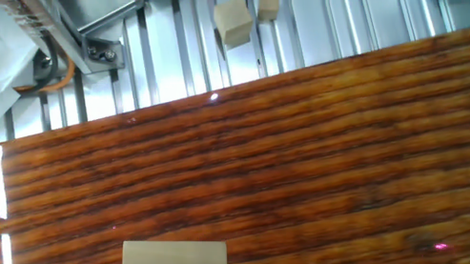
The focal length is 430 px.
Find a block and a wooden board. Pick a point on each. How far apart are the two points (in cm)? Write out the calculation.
Block: pixel (233, 19), depth ≈ 43.8 cm
Wooden board: pixel (317, 168), depth ≈ 44.2 cm
Difference across the image ≈ 17.4 cm
Depth difference = 44.2 - 43.8 = 0.4 cm
Distance = √(difference across the image² + depth difference²) = √(17.4² + 0.4²) = 17.4 cm
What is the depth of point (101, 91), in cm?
46.6
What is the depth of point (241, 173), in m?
0.45
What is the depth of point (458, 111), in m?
0.44
